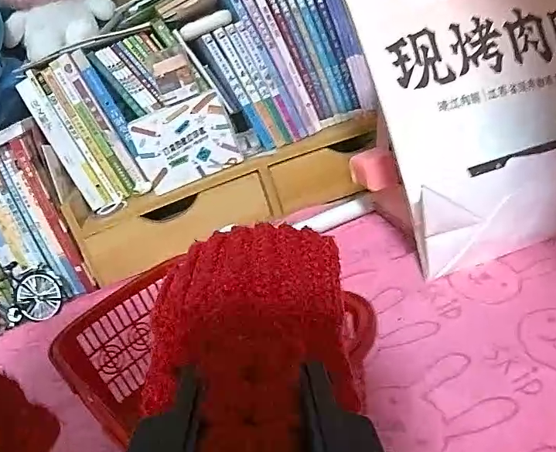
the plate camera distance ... No plate visible.
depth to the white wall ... Not in this picture.
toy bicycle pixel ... <13, 303>
